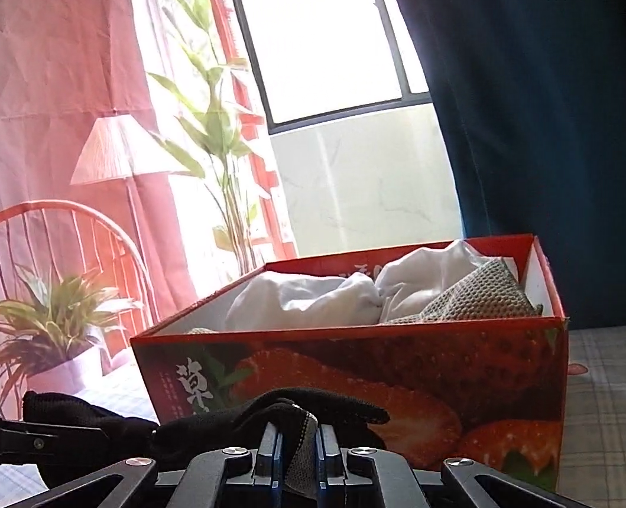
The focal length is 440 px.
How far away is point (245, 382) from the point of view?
0.281 meters

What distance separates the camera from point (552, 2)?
1.259 feet

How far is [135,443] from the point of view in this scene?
0.180 m

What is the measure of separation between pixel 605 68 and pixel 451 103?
0.654ft

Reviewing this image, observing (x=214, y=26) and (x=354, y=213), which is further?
(x=354, y=213)

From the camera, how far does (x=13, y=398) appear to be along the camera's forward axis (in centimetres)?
50.9

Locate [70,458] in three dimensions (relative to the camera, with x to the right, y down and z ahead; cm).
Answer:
(-10.5, 8.4, 15.4)

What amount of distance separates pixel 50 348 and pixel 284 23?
2.106 m

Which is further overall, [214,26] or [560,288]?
[214,26]

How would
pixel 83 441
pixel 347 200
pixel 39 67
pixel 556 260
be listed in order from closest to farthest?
pixel 83 441 < pixel 556 260 < pixel 39 67 < pixel 347 200

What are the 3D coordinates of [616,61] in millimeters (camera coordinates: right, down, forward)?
(330, -229, 369)

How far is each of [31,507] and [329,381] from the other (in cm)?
20.9

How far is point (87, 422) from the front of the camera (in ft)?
0.599

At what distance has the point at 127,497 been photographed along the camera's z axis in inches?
2.57

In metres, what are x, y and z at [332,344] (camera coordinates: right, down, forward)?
(0.011, 0.051, 0.247)

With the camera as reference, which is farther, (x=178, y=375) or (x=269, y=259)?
(x=269, y=259)

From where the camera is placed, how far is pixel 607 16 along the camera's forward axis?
0.356 m

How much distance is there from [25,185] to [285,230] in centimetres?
71.2

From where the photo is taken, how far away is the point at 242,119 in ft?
3.520

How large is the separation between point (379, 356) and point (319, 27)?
7.463ft

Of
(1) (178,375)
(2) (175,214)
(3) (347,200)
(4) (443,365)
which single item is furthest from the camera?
(3) (347,200)

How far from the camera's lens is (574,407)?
310mm

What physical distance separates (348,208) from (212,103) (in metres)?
1.239
